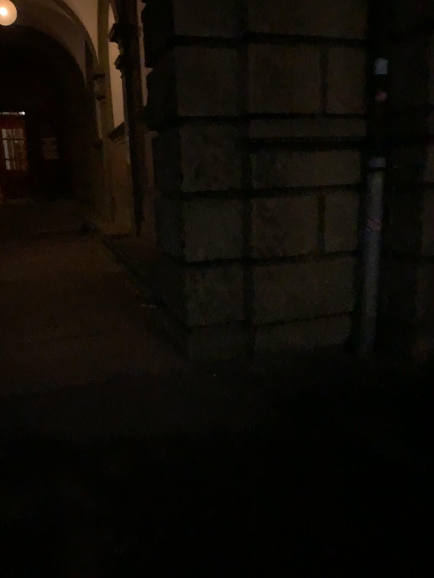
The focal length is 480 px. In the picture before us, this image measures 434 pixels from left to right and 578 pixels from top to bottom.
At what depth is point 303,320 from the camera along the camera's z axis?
3.81 m

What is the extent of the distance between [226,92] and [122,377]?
2165mm

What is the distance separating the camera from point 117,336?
4340mm

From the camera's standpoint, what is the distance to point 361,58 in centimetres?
346

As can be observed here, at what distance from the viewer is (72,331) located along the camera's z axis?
14.5 ft

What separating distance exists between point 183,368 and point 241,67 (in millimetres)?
2186

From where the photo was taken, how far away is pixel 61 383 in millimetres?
3459

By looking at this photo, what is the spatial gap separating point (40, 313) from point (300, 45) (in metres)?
3.43

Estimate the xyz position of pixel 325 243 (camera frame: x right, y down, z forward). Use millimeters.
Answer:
(841, -298, 3709)

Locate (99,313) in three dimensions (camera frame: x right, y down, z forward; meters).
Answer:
(-1.19, 0.32, 4.92)

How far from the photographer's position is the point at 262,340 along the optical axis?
376 centimetres

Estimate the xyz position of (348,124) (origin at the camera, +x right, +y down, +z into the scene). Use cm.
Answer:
(97, -117, 356)

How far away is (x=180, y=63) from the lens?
3260 millimetres

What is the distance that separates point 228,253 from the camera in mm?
3605

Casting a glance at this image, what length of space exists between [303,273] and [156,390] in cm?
141

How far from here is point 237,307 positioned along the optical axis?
146 inches
